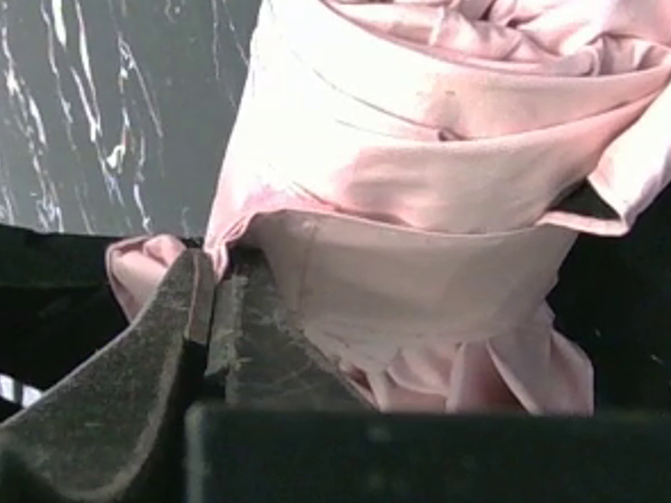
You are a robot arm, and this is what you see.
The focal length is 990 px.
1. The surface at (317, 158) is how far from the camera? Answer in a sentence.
From the viewpoint of this photo, the surface at (317, 158) is 5.7 inches away.
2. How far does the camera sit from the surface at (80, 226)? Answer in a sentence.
The distance between the lens and the surface at (80, 226) is 18.4 inches.
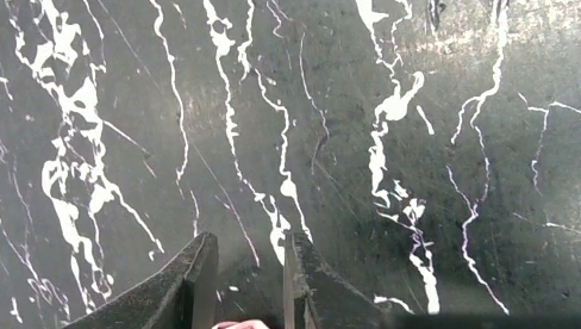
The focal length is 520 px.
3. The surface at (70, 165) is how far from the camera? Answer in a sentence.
From the viewpoint of this photo, the surface at (70, 165) is 10.9 inches away.
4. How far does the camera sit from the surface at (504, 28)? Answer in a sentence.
The distance between the lens and the surface at (504, 28) is 7.0 inches.
